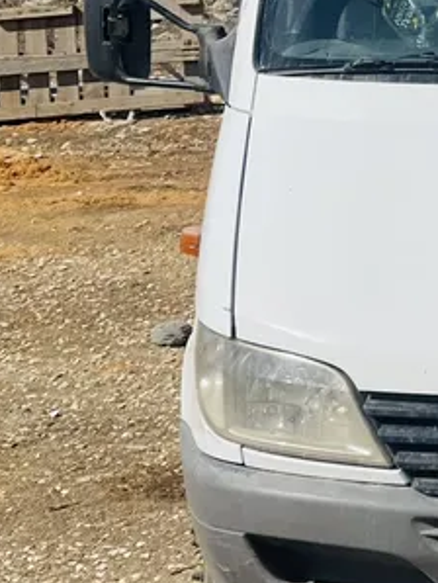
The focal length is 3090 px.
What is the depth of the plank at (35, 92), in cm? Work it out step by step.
Opposite edges: (38, 73), (39, 113)
True span ≈ 27.8 cm
Apparent span = √((39 - 38)² + (113 - 73)²) = 40 px
Distance from the camera = focal length · true span / apparent span = 3090 · 27.8 / 40 = 2147.6 cm
